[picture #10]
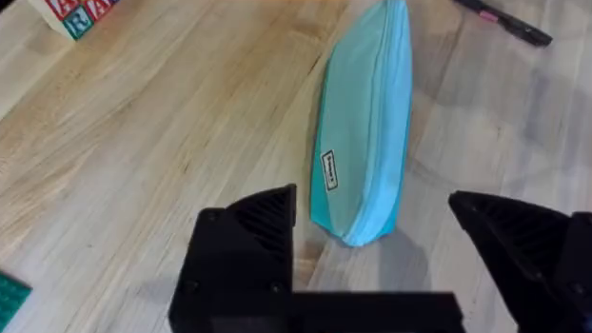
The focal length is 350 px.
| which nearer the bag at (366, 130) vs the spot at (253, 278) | The spot at (253, 278). |
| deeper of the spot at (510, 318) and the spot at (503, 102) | The spot at (503, 102). |
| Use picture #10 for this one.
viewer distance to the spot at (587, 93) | 40.2 cm. |
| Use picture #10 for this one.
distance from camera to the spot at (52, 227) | 29.0 cm. |
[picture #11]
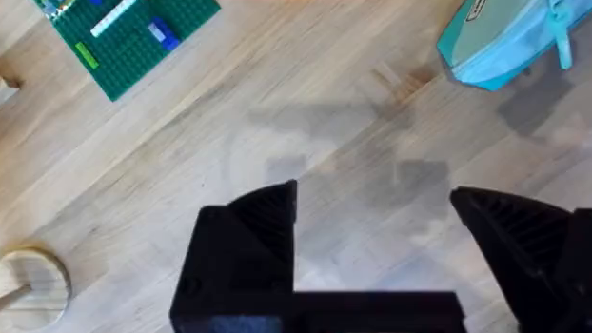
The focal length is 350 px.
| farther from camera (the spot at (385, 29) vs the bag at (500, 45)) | The spot at (385, 29). |
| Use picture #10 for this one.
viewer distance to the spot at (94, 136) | 32.5 cm. |
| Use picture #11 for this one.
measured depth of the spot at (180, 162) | 39.0 cm. |
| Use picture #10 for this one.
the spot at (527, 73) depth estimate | 40.5 cm. |
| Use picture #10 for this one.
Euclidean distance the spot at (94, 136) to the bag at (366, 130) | 25.0 cm. |
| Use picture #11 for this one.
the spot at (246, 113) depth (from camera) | 38.0 cm. |
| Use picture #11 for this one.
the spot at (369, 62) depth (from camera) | 36.4 cm. |
